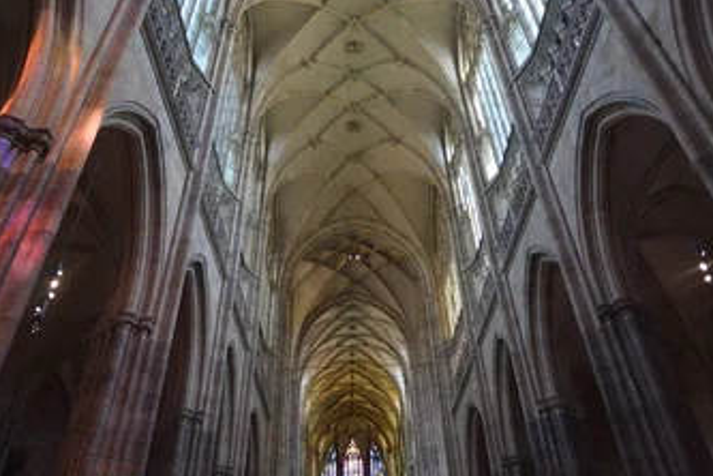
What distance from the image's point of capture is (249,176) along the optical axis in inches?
711

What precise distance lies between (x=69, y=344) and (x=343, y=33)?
11816 mm

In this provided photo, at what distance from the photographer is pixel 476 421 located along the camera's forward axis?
20.2 meters

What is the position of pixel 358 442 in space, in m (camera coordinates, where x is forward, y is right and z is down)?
(47.17, 0.19, 14.71)

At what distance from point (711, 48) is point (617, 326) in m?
4.36

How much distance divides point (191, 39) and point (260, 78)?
18.9 ft

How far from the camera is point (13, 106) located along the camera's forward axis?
19.3 feet

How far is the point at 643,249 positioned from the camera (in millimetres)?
14173

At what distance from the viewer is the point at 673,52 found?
7349 mm

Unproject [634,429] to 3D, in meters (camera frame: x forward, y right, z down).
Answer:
(8.66, 3.77, 2.55)

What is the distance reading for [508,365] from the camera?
16.6m

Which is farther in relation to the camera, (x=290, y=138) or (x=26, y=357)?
(x=290, y=138)

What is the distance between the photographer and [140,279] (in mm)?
9779

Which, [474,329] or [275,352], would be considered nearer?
[474,329]

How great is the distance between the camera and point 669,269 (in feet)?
47.0

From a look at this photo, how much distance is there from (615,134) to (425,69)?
10.5 meters

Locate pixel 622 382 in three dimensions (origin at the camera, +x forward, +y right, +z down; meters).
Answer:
(9.17, 3.84, 2.05)

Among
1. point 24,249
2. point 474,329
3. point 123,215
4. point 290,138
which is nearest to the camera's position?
point 24,249

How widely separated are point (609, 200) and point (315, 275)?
19482mm

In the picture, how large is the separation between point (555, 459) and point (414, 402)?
15307mm

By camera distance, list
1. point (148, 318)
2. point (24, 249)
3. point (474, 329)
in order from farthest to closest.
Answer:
1. point (474, 329)
2. point (148, 318)
3. point (24, 249)

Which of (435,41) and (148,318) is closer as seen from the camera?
(148,318)

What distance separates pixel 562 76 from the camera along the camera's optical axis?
10.8 m
